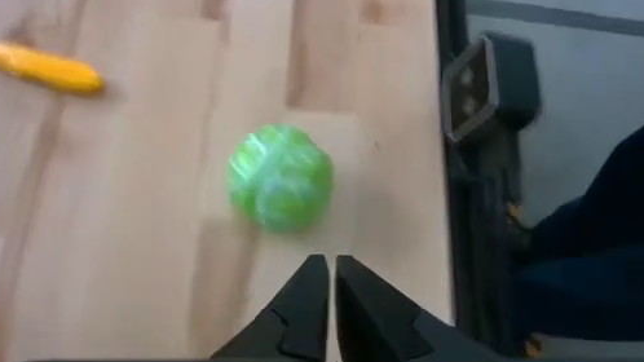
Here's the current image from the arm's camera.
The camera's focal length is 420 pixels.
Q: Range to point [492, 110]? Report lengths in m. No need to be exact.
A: About 0.21 metres from the camera.
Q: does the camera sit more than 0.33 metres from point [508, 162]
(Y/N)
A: N.
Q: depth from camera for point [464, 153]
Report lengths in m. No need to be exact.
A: About 0.24 metres.
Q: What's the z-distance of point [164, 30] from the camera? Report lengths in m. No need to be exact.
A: The camera is 0.26 metres from point [164, 30].
